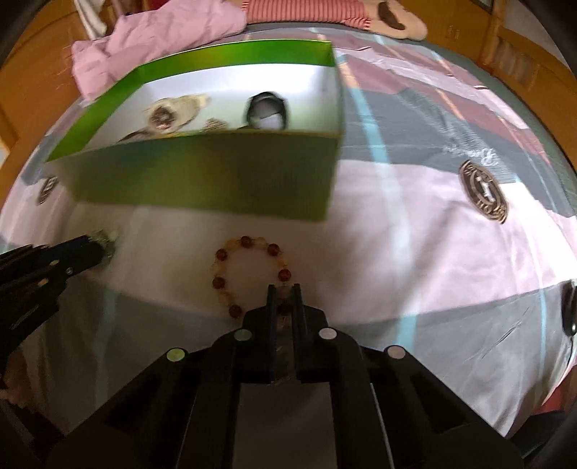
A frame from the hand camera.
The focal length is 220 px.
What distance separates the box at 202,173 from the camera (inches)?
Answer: 4.8
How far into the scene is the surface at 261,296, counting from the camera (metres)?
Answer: 0.131
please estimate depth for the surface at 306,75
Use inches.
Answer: 8.8
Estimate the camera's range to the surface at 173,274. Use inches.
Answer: 5.4
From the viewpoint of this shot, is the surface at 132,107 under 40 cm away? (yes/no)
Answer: Yes.
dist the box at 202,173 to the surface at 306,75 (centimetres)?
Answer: 20.7
